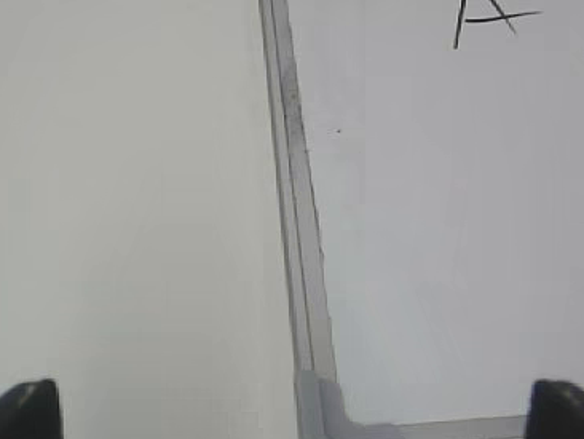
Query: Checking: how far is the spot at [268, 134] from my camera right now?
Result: about 0.475 m
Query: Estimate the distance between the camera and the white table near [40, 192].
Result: about 0.452 m
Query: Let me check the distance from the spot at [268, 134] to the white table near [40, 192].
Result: about 0.139 m
